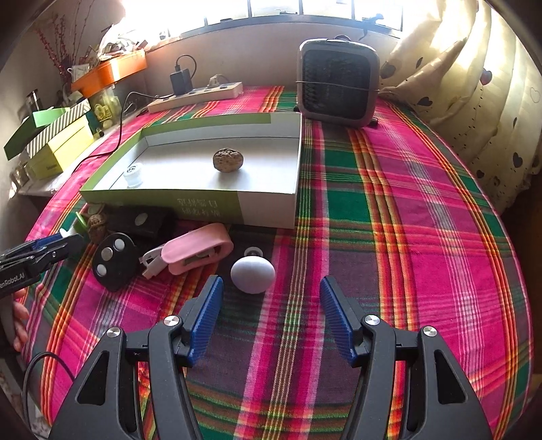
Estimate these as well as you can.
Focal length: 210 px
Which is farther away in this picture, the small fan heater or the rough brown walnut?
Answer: small fan heater
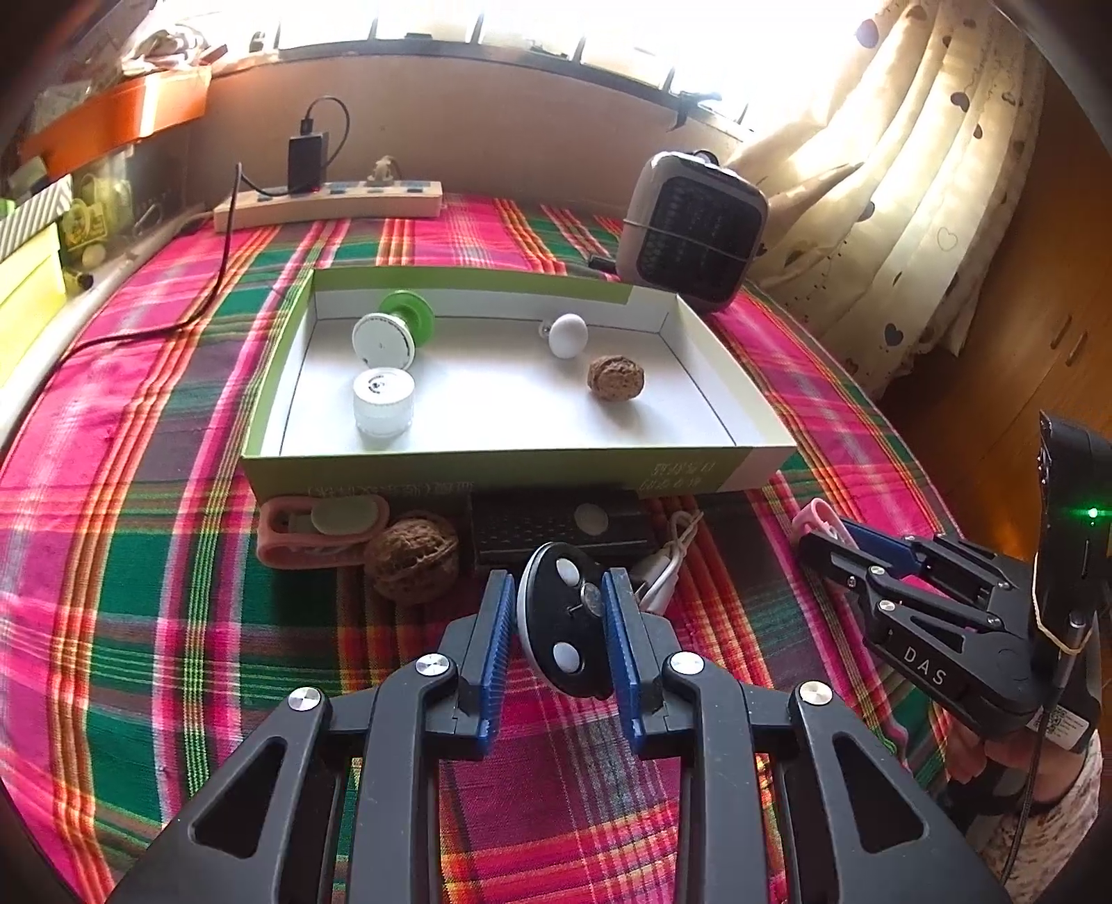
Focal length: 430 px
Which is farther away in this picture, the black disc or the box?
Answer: box
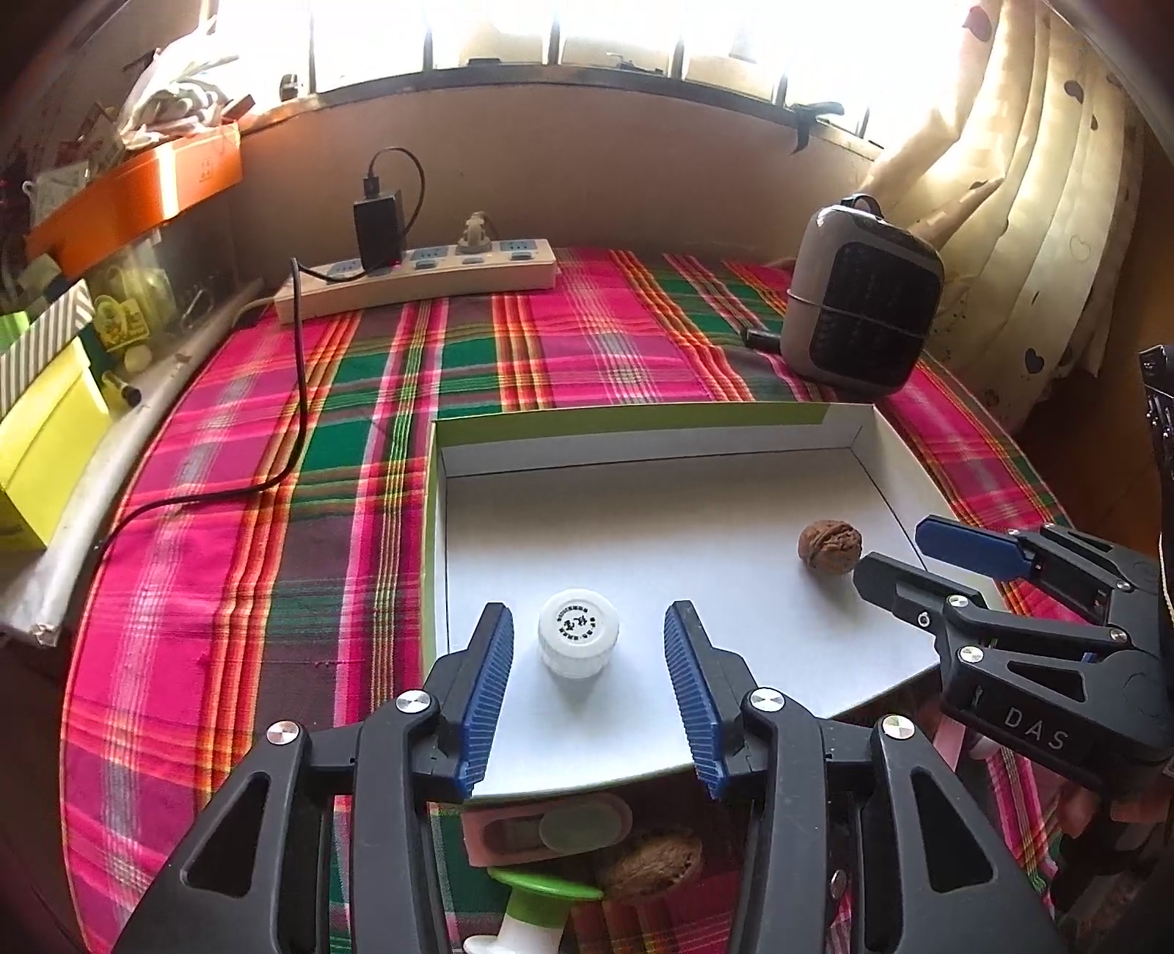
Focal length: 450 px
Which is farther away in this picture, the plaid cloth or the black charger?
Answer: black charger
